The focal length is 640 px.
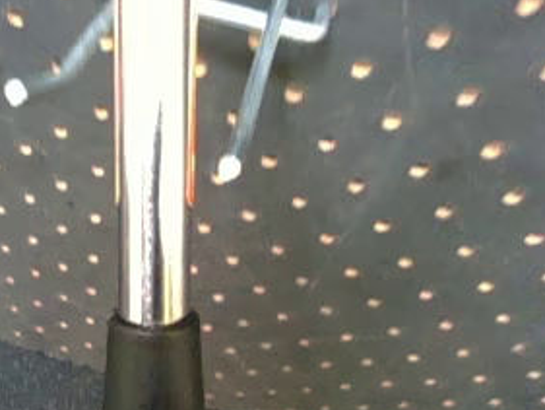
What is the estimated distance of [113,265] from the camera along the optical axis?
24.6 centimetres

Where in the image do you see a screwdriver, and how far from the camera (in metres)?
[154, 125], 0.078 metres

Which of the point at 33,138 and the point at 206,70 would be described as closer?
the point at 206,70

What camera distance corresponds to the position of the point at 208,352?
0.918ft

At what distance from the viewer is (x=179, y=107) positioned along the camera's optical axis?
0.079 meters

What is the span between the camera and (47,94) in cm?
18.4

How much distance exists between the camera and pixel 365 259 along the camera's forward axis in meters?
0.213

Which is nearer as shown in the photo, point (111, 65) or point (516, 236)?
point (111, 65)

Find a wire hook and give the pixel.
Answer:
(255, 24)

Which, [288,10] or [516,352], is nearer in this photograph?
[288,10]

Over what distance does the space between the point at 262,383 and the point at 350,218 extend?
0.401 feet

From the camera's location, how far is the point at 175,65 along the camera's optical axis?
0.078 metres

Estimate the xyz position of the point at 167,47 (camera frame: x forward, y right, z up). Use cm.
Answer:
(7.7, -1.3, 1.9)

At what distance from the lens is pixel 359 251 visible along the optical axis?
21.0 cm

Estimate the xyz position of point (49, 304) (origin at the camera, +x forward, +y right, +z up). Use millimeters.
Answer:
(280, -103, -46)

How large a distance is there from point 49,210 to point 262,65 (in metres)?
0.110

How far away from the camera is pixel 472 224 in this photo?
0.192m

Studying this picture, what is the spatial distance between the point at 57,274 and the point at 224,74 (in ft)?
0.447

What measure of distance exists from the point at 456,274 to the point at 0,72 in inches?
6.01
